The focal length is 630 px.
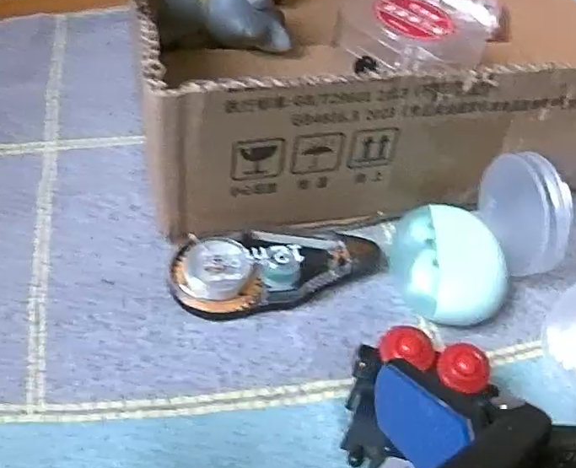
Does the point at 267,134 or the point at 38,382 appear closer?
the point at 38,382

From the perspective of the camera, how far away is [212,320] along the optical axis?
23.9cm

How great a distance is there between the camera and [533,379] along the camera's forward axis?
23.7 centimetres

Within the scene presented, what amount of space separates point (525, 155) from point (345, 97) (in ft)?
0.290

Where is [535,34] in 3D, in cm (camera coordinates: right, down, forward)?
(16.2, -12.4, 36.8)

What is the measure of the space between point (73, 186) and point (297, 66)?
13.8 centimetres

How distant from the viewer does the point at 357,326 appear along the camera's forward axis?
0.808ft

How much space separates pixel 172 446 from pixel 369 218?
13.4 cm

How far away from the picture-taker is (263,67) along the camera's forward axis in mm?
332

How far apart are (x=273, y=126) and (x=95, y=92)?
0.503 feet

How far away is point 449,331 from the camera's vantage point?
0.249 m

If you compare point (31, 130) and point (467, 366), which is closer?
point (467, 366)

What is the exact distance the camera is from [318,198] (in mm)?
264

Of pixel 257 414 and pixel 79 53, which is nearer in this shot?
pixel 257 414

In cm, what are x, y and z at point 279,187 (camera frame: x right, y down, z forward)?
(-0.3, -1.9, 25.4)

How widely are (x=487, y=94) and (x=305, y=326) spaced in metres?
0.120

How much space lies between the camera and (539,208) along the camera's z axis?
0.245 metres

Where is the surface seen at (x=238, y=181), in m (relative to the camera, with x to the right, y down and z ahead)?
(-0.019, -0.020, 0.244)

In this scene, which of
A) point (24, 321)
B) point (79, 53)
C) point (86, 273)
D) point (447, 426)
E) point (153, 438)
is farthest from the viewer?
point (79, 53)

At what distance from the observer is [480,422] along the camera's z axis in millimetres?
103

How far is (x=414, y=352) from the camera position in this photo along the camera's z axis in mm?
206

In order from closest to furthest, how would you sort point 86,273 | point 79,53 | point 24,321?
point 24,321, point 86,273, point 79,53

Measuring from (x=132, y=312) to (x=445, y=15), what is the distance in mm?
226
